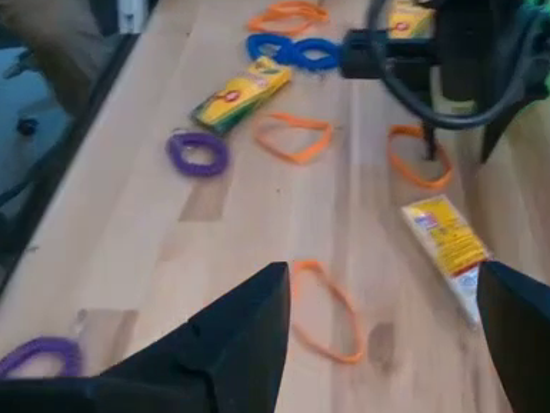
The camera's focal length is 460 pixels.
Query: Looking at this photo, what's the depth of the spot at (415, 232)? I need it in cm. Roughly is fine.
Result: 31 centimeters
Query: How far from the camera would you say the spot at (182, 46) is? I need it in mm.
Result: 494 millimeters
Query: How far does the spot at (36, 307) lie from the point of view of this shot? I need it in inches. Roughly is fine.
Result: 13 inches
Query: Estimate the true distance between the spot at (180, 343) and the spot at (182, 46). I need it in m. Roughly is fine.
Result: 0.47 meters
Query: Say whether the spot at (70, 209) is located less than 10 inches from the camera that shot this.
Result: no
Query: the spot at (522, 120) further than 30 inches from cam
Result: no
